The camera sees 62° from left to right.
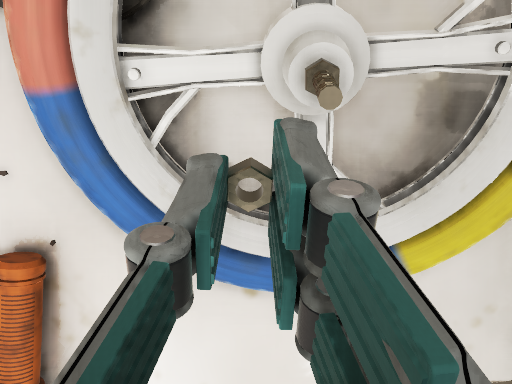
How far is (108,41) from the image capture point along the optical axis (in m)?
0.200

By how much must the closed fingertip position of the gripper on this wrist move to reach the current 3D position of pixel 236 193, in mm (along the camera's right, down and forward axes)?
(-4, -3, 10)

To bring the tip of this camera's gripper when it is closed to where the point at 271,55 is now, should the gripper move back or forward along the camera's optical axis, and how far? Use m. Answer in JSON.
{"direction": "forward", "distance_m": 0.068}

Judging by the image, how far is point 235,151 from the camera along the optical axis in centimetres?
27.6

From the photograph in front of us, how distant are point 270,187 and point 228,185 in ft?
0.045

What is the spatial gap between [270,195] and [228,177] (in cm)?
1.5

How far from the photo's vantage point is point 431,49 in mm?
204

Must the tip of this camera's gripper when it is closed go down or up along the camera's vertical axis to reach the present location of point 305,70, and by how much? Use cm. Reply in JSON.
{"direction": "up", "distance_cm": 5.4}

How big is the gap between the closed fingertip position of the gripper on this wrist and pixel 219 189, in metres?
0.014

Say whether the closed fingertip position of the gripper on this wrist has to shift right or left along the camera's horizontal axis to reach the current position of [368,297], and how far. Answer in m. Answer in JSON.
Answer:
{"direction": "right", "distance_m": 0.020}

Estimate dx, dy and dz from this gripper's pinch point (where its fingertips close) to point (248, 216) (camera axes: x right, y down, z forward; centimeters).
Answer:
(-0.2, 1.1, 12.0)

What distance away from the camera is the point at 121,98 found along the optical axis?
0.214m

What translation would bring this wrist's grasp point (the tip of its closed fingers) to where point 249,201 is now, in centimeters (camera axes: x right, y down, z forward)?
(0.0, 0.0, 1.1)

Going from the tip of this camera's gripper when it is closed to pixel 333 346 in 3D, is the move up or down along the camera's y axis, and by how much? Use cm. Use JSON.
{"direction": "down", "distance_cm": 2.8}

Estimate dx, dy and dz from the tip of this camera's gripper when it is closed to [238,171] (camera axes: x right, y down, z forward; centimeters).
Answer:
(-0.3, -1.0, 0.6)

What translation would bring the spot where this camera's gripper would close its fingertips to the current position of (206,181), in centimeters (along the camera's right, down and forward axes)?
(-1.2, -0.7, -1.0)

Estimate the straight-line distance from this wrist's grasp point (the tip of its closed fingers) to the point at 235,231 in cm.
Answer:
11.7

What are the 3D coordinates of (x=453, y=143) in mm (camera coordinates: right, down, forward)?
(136, -33, 292)

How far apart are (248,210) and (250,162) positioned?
1.7 cm

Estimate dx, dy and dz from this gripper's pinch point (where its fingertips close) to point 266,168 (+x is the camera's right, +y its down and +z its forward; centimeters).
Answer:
(0.6, -1.1, 1.1)
